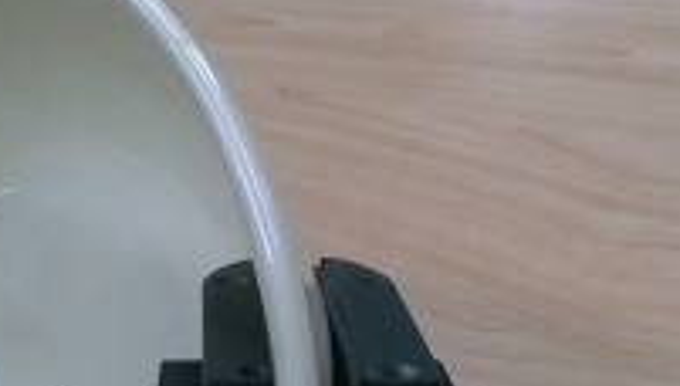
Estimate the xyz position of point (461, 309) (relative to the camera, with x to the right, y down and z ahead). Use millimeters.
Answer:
(40, 40, 254)

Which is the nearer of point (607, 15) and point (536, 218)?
point (536, 218)

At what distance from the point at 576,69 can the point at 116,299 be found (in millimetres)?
242

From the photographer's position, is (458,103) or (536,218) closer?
(536,218)

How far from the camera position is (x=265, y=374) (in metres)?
0.077

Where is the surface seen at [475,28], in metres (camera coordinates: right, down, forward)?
(0.062, -0.076, 0.371)

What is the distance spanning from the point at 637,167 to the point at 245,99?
0.583 ft

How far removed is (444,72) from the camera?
0.352 m

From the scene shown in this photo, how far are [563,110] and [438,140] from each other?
0.165ft

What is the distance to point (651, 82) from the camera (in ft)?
1.048

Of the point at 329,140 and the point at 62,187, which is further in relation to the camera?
the point at 329,140

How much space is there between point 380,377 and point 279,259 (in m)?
0.016

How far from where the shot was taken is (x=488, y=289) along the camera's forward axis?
0.259 metres

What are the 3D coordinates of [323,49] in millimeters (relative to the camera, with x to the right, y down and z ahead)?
(-10, -72, 386)

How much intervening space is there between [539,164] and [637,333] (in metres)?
0.083

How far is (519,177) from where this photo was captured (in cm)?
29.5

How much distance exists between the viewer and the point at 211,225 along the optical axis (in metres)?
0.140

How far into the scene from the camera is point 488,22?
0.373m

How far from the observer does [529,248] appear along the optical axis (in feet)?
0.880

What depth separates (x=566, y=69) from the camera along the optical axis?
336 mm

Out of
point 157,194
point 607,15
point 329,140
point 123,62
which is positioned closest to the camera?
point 123,62

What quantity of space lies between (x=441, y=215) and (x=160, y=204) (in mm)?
155

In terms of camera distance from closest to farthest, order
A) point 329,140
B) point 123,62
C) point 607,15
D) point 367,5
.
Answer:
point 123,62, point 329,140, point 607,15, point 367,5
